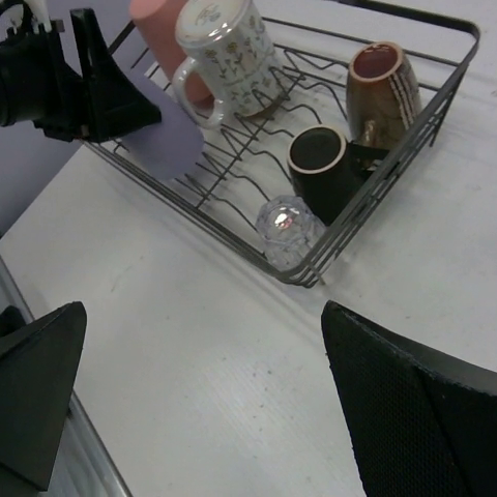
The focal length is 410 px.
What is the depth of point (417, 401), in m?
0.083
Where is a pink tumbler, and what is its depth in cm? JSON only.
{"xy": [153, 16], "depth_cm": 45.0}
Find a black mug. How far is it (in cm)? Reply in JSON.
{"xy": [326, 175], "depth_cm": 32.7}
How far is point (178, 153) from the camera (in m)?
0.426
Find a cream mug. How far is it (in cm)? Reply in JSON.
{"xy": [223, 36], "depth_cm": 39.7}
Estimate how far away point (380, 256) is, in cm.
37.9
